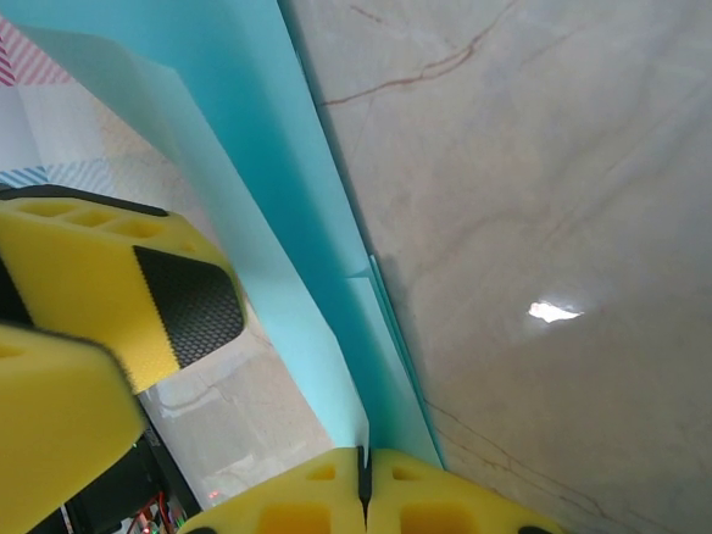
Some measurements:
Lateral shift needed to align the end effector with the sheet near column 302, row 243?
left by 1.2 cm

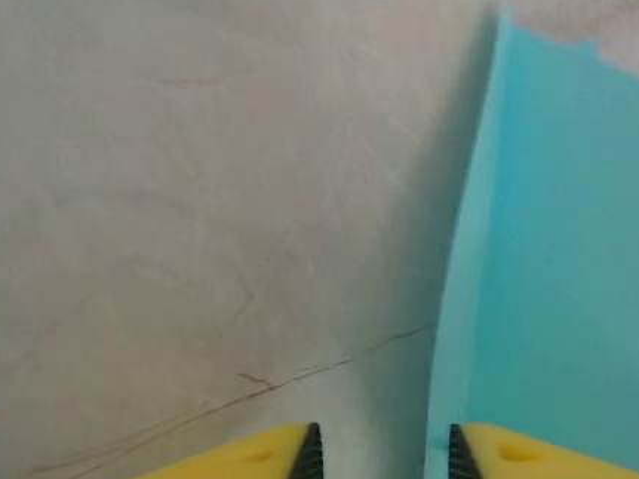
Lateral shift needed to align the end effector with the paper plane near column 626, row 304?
right by 5.7 cm

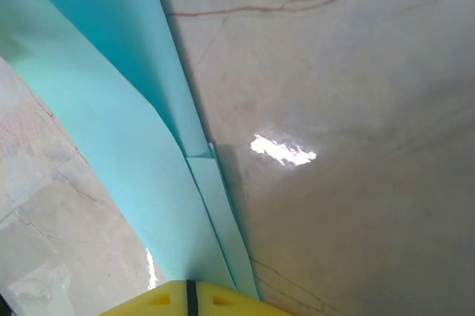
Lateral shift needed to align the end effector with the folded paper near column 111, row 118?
left by 2.0 cm

